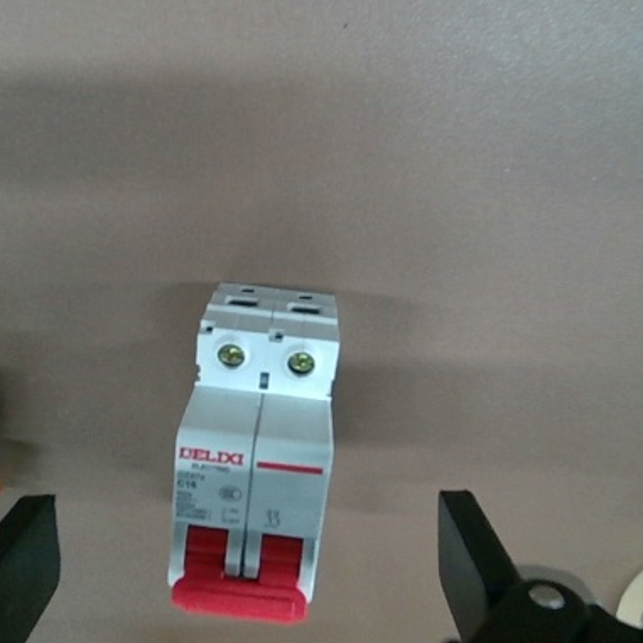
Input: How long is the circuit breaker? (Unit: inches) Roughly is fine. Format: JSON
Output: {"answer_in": 4}
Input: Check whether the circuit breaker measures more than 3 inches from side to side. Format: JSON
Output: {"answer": false}
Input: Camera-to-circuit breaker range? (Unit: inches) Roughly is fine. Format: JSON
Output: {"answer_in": 6}
